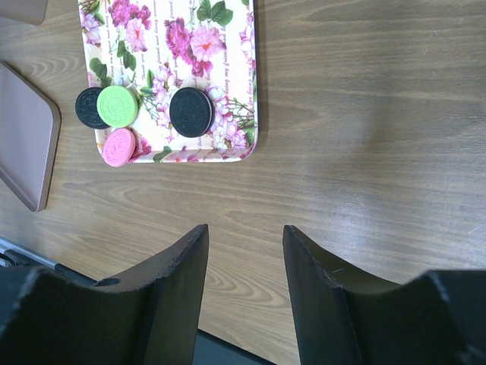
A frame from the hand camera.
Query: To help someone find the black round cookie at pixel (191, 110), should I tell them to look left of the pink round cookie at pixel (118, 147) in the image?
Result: No
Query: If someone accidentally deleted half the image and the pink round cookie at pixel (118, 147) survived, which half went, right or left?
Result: Right
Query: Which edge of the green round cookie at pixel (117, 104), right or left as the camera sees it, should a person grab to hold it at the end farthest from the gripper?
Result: Left
